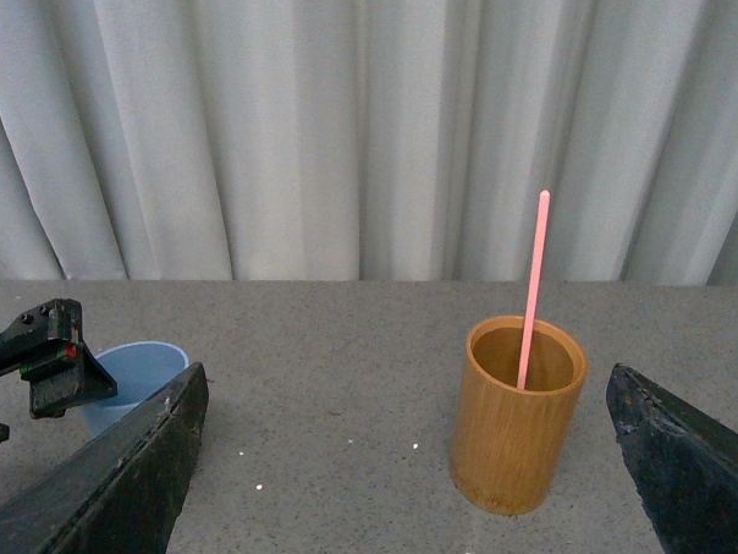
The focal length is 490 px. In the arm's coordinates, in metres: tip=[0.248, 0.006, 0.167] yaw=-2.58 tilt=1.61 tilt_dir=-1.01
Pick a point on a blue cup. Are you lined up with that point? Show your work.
Blue cup: pixel (133, 371)
Spot straight below the gripper: below the picture
Gap right in the picture: about -0.188 m
Gap up in the picture: about 0.215 m
Picture right, in the arm's axes = (cos(yaw), sin(yaw)) = (cos(-2.58), sin(-2.58)) = (-0.846, -0.533)
Picture up, in the arm's axes = (-sin(yaw), cos(yaw)) = (0.533, -0.846)
Move = gap right * picture right + gap up * picture up = -0.188 * (-0.846, -0.533) + 0.215 * (0.533, -0.846) = (0.274, -0.082) m
New position = tip + move = (0.248, 0.006) + (0.274, -0.082) = (0.522, -0.076) m
Distance to move = sqrt(0.274^2 + (-0.082)^2) = 0.286 m
Lined up (within 0.02 m)? 0.286 >= 0.02, so no
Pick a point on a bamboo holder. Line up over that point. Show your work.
Bamboo holder: pixel (517, 438)
Spot straight below the gripper: below the picture
Gap right in the picture: about 0.092 m
Gap up in the picture: about 0.154 m
Picture right, in the arm's axes = (cos(yaw), sin(yaw)) = (cos(-2.58), sin(-2.58)) = (-0.846, -0.533)
Picture up, in the arm's axes = (-sin(yaw), cos(yaw)) = (0.533, -0.846)
Move = gap right * picture right + gap up * picture up = 0.092 * (-0.846, -0.533) + 0.154 * (0.533, -0.846) = (0.004, -0.179) m
New position = tip + move = (0.248, 0.006) + (0.004, -0.179) = (0.252, -0.173) m
Distance to move = sqrt(0.004^2 + (-0.179)^2) = 0.179 m
Lined up before the move (within 0.02 m)? 0.179 >= 0.02, so no
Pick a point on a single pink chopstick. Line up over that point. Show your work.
Single pink chopstick: pixel (533, 284)
Spot straight below the gripper: below the picture
Gap right in the picture: about 0.117 m
Gap up in the picture: about 0.230 m
Picture right, in the arm's axes = (cos(yaw), sin(yaw)) = (cos(-2.58), sin(-2.58)) = (-0.846, -0.533)
Picture up, in the arm's axes = (-sin(yaw), cos(yaw)) = (0.533, -0.846)
Move = gap right * picture right + gap up * picture up = 0.117 * (-0.846, -0.533) + 0.230 * (0.533, -0.846) = (0.024, -0.257) m
New position = tip + move = (0.248, 0.006) + (0.024, -0.257) = (0.272, -0.251) m
Distance to move = sqrt(0.024^2 + (-0.257)^2) = 0.258 m
Lined up before the move (within 0.02 m)? 0.258 >= 0.02, so no
